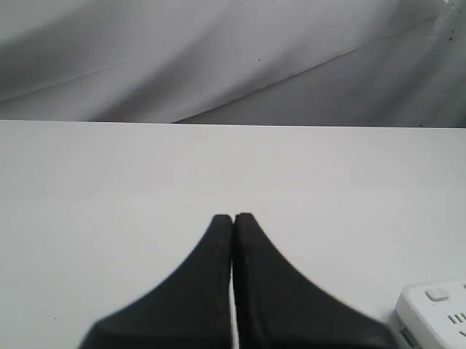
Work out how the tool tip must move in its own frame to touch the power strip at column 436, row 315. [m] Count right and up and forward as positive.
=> (0.162, -0.147, 0.126)
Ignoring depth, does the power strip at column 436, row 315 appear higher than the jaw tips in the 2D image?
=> no
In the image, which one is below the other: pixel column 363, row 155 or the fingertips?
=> the fingertips
